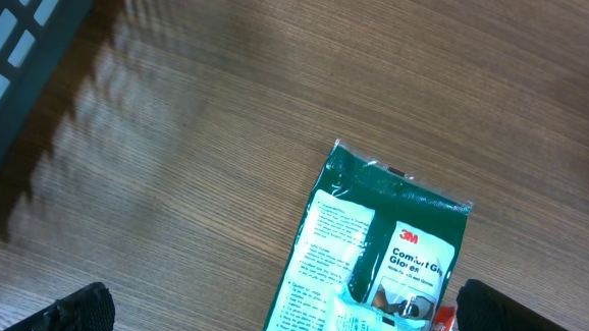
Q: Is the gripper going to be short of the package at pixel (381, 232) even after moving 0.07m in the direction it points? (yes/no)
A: yes
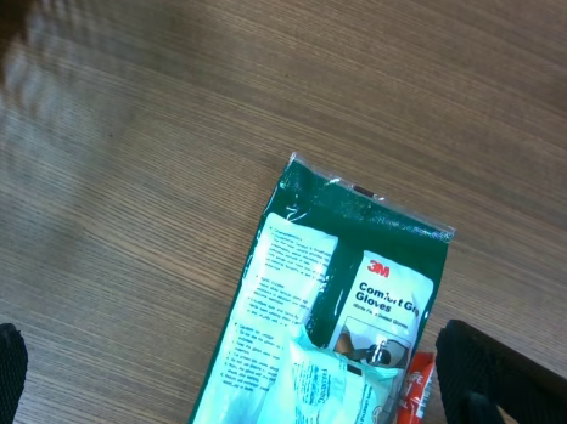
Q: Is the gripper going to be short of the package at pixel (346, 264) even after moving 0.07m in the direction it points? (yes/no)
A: yes
